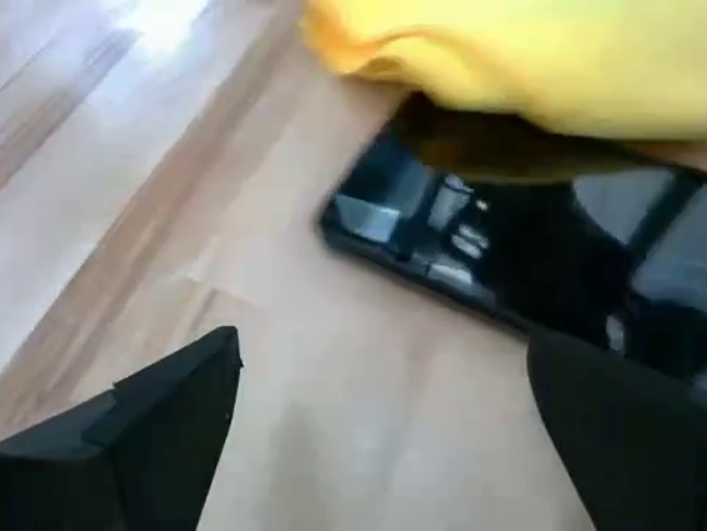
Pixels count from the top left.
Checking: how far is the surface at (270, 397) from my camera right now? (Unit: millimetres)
Around 159 mm

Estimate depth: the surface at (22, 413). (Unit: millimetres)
Around 163 mm

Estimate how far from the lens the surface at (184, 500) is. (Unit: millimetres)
Around 78 mm

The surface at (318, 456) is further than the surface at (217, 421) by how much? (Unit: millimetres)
Around 57 mm

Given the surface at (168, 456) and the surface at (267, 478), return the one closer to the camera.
The surface at (168, 456)

